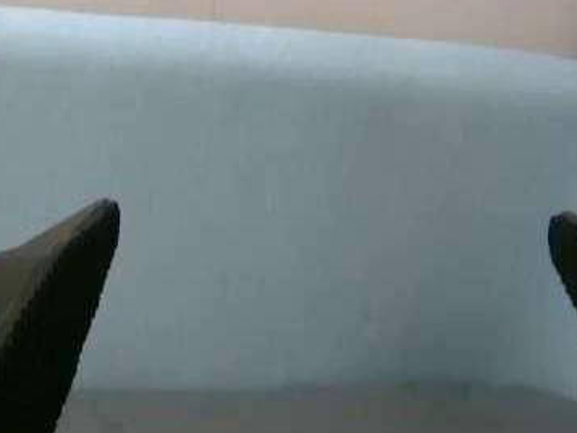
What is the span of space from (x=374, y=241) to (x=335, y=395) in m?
0.105

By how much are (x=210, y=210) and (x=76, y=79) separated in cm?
10.9

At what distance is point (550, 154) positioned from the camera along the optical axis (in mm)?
383

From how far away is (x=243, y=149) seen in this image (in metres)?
0.359

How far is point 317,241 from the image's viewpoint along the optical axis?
383 millimetres

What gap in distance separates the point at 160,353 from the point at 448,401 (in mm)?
240

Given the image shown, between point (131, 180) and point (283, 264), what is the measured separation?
0.382 ft

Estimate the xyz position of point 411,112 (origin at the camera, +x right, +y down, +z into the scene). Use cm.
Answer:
(8.5, -5.4, 36.3)

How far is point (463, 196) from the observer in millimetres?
384

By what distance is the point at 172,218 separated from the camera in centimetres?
36.8

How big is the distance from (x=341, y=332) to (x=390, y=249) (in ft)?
0.203

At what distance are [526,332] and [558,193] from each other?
9.1cm

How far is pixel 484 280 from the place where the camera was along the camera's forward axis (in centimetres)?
40.7

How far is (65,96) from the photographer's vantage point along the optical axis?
1.116 ft

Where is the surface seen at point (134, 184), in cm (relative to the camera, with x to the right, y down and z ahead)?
(-10.6, -1.6, 36.0)

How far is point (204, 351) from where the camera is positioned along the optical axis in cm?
40.5

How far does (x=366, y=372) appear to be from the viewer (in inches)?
16.50

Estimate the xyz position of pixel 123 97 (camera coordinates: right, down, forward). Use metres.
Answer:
(-0.109, -0.058, 0.344)
